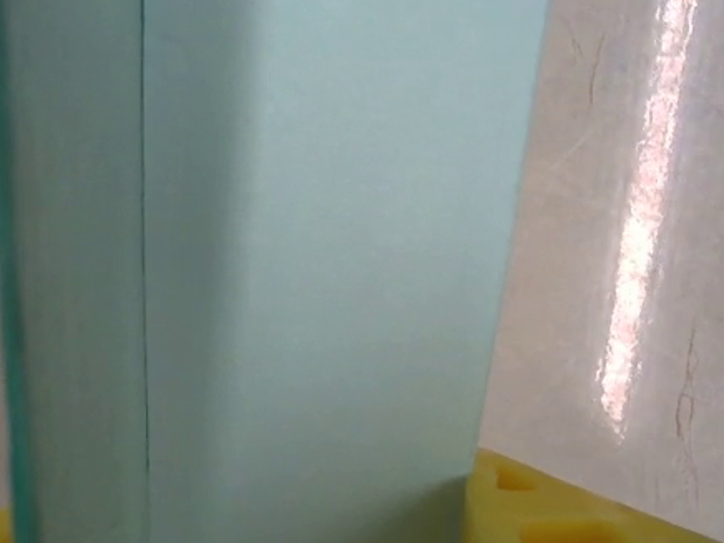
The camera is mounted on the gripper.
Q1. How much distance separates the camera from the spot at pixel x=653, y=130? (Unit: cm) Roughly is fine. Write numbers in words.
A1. Eighteen centimetres.

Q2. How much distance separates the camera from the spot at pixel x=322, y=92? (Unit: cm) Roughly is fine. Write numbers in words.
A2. Six centimetres.

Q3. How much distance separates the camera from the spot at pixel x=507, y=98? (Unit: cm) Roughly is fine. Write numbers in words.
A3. Seven centimetres.

